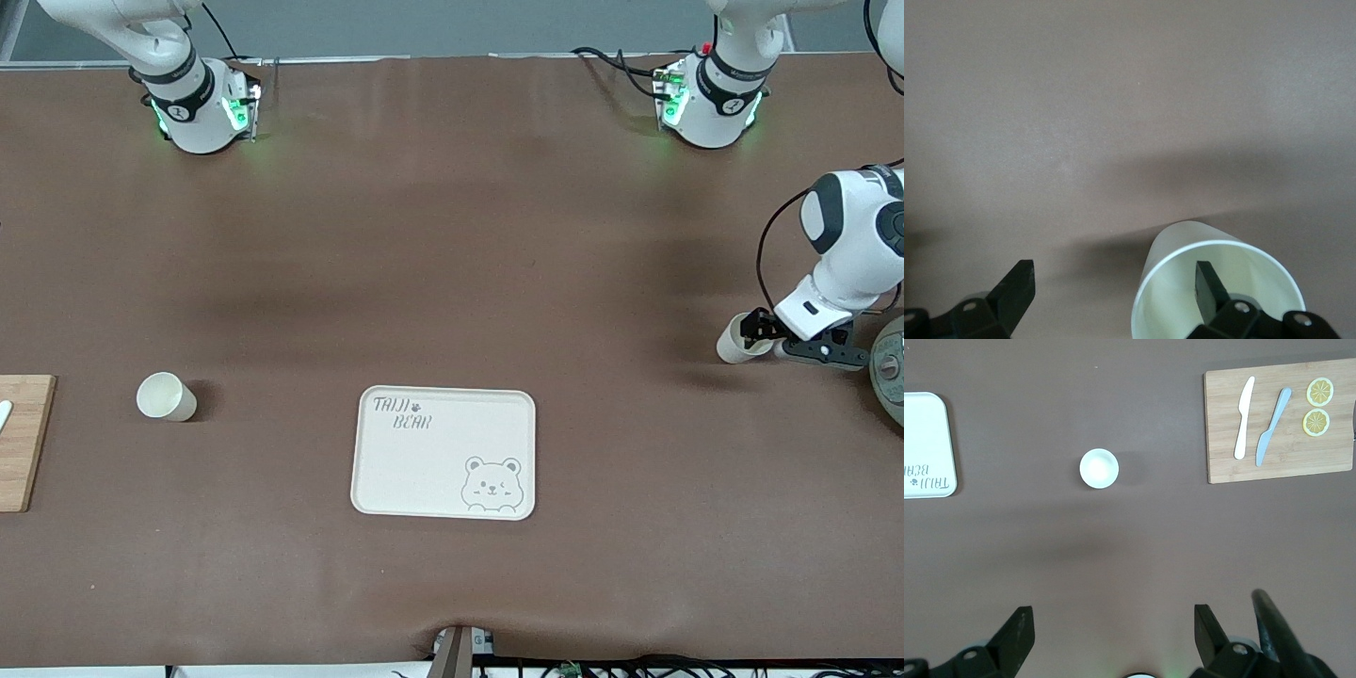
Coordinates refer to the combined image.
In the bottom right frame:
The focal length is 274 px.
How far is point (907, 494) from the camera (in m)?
0.604
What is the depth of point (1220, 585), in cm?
67.2
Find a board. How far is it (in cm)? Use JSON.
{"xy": [1278, 420], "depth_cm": 59.8}
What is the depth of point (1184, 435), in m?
0.607
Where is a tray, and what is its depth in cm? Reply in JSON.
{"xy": [929, 445], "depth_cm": 58.7}
